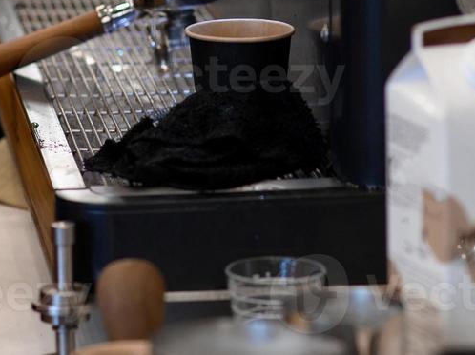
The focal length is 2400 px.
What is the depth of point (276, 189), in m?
1.660
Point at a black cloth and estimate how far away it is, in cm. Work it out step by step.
Pixel: (217, 144)
Endpoints: (86, 163), (319, 132)
Size in the image = √((319 - 86)² + (163 - 132)²) = 235 px
Actual size ≈ 16.5 cm
Distance from the camera = focal length · actual size / size in the image = 2400 · 16.5 / 235 = 168.5 cm
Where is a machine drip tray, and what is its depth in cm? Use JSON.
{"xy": [154, 216], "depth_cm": 164.1}
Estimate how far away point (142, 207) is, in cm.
164.0
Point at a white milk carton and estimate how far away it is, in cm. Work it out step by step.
Pixel: (454, 182)
Endpoints: (448, 349), (457, 19)
Size in the image = √((457 - 448)² + (349 - 19)²) = 330 px
Actual size ≈ 20.1 cm
Distance from the camera = focal length · actual size / size in the image = 2400 · 20.1 / 330 = 146.2 cm
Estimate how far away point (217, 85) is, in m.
1.757
